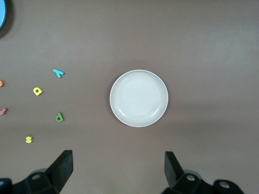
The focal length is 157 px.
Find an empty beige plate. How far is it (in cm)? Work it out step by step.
Location: (138, 98)
Endpoints: (109, 98), (168, 98)
Apparent size = 168 - 109 = 59 px
Actual size ≈ 20.1 cm
Depth = focal length * actual size / apparent size = 157 * 20.1 / 59 = 53.5 cm
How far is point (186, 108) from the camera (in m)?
0.563
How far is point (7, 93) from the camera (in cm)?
55.1
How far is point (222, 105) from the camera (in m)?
0.561
